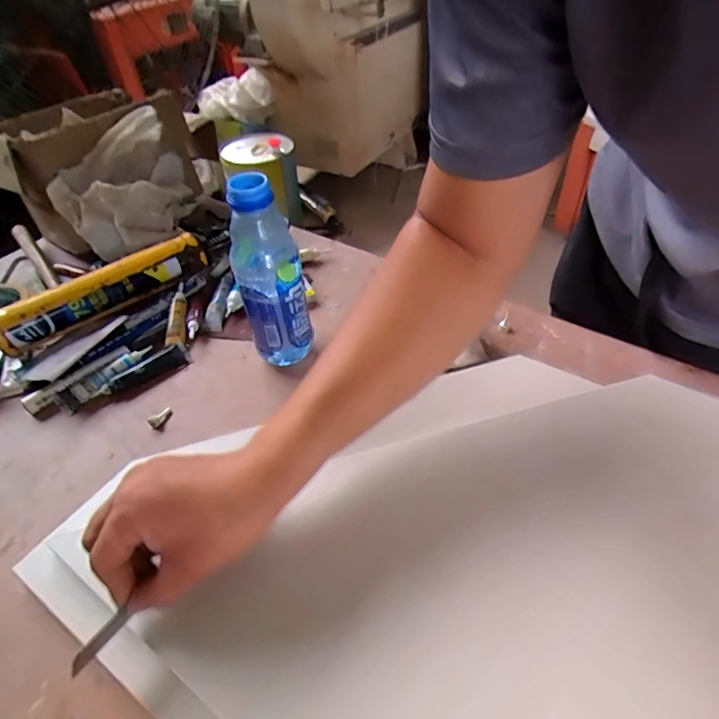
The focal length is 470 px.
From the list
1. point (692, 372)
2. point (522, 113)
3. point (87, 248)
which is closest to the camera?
point (522, 113)

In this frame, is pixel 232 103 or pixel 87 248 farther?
pixel 232 103

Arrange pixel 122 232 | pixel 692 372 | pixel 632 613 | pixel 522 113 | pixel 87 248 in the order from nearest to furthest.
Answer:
1. pixel 522 113
2. pixel 632 613
3. pixel 692 372
4. pixel 122 232
5. pixel 87 248

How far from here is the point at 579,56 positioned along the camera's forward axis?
236 mm

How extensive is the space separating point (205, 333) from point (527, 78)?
0.427 meters

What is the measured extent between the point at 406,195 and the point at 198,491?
81.30 inches

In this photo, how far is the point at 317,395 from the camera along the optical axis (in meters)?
0.336

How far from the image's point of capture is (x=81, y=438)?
1.538ft

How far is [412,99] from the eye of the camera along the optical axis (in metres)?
2.105

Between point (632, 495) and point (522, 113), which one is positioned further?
point (632, 495)

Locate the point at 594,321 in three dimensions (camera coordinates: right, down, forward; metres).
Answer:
(0.297, -0.049, 0.598)

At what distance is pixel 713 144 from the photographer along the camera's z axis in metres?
0.224

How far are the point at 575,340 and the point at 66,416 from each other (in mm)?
561

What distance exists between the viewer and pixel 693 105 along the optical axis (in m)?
0.215

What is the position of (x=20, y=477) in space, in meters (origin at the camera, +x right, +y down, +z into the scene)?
(-0.317, 0.110, 0.443)

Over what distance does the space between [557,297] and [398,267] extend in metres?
0.342

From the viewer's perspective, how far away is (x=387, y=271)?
375mm

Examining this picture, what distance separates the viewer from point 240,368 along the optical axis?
530mm

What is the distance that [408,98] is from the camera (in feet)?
6.772

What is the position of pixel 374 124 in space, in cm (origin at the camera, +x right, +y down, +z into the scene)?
(5.9, -95.0, 191.3)

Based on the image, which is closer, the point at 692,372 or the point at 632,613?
the point at 632,613

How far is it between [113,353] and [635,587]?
0.549 m

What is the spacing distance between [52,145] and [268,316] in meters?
0.370
